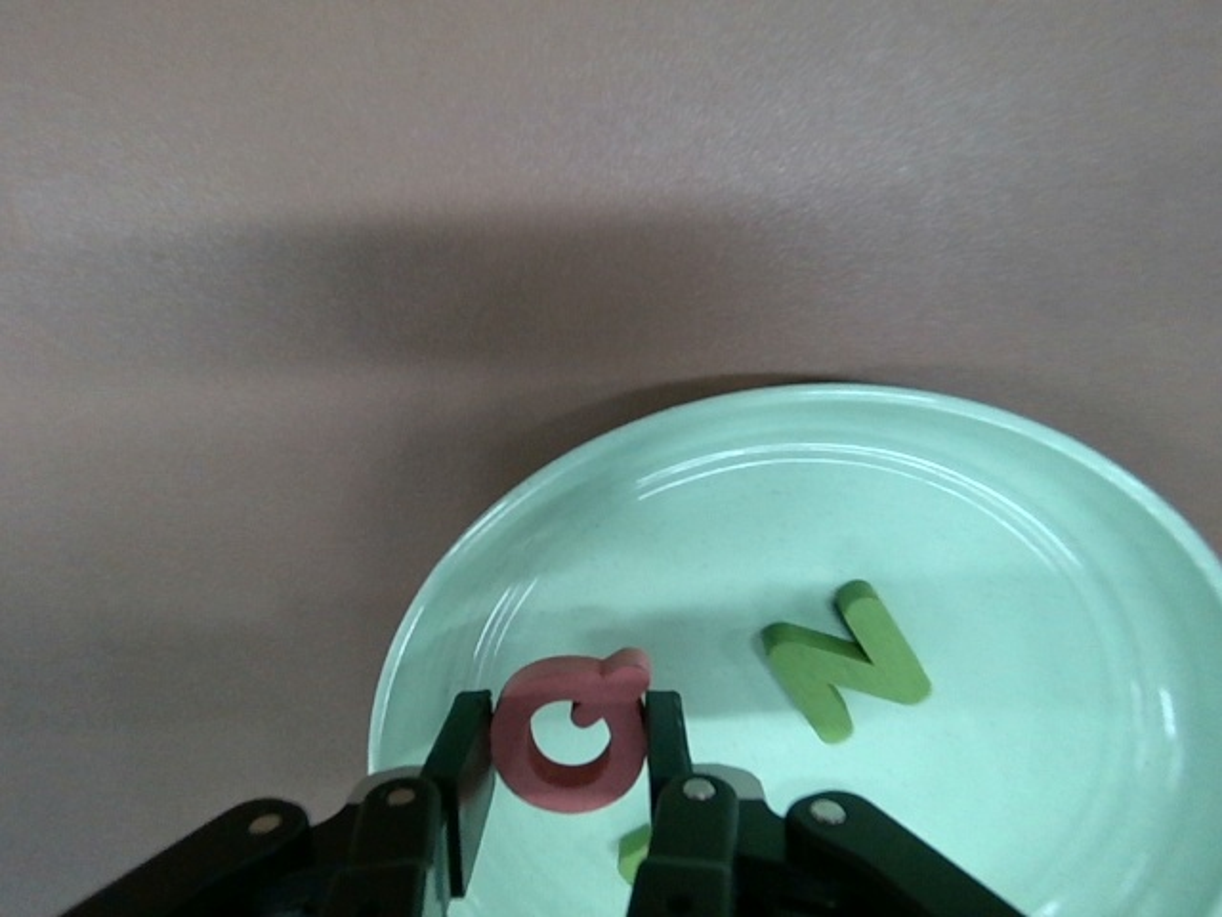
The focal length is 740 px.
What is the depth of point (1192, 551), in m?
0.142
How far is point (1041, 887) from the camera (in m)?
0.190
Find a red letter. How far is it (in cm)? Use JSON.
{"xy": [543, 761], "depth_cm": 15.2}
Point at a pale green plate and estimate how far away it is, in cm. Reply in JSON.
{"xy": [1070, 612], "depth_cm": 16.8}
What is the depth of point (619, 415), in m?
0.166
